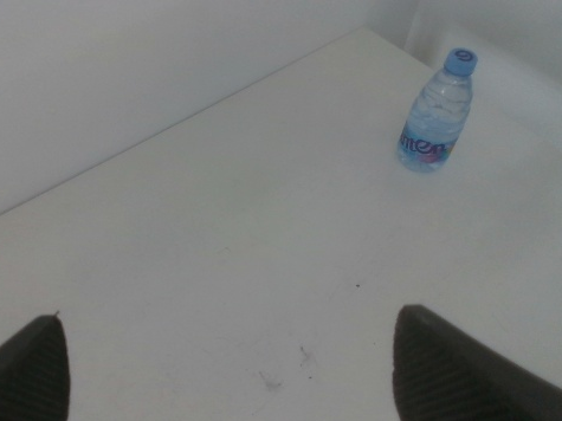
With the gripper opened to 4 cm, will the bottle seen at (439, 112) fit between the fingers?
No.
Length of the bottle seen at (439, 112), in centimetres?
15.4
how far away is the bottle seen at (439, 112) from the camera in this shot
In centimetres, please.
59.7
